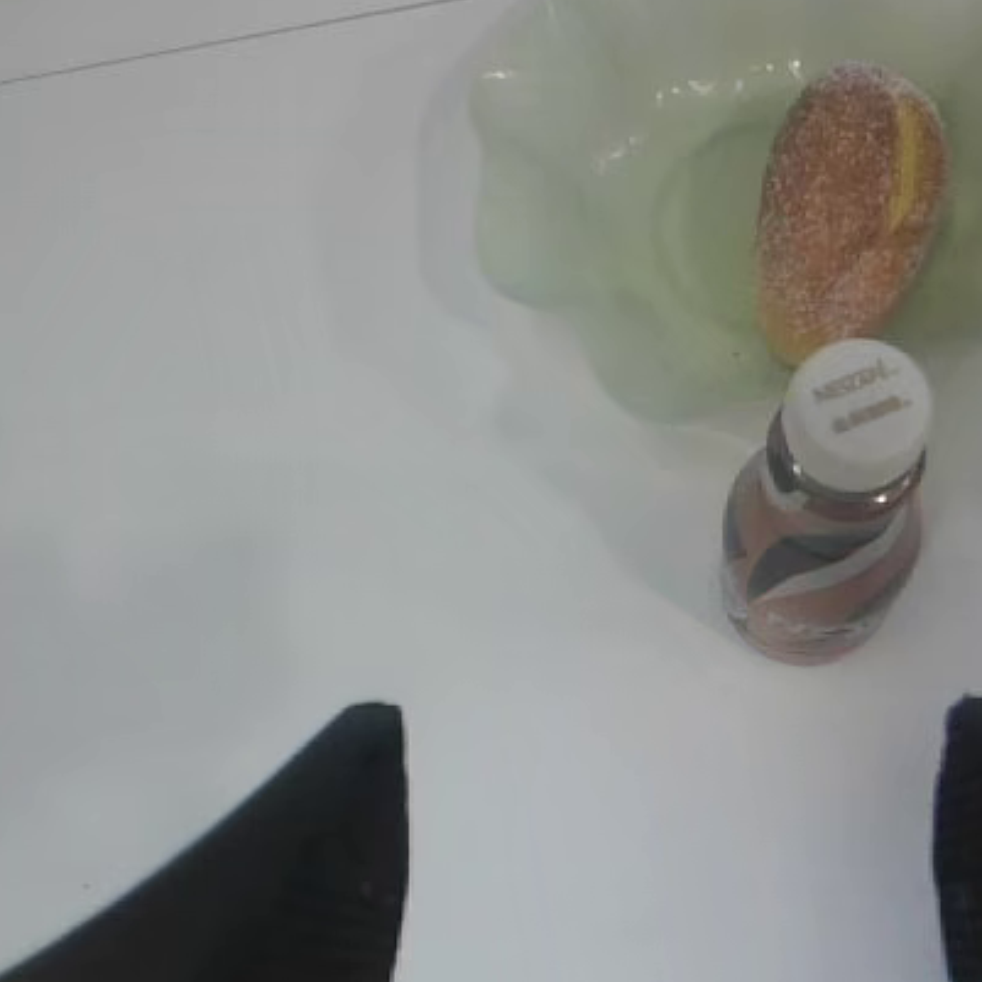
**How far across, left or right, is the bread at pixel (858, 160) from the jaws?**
right by 6.4 cm

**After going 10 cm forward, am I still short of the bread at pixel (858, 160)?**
yes

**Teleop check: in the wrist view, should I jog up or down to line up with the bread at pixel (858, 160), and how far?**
up by 2.5 cm

